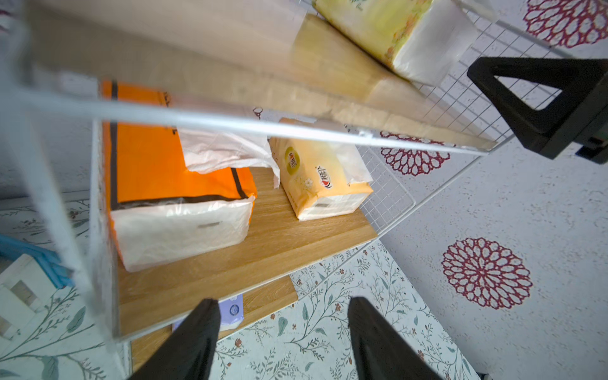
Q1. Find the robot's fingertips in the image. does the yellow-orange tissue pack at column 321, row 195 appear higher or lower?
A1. higher

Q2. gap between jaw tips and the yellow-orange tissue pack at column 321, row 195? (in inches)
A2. 5.5 in

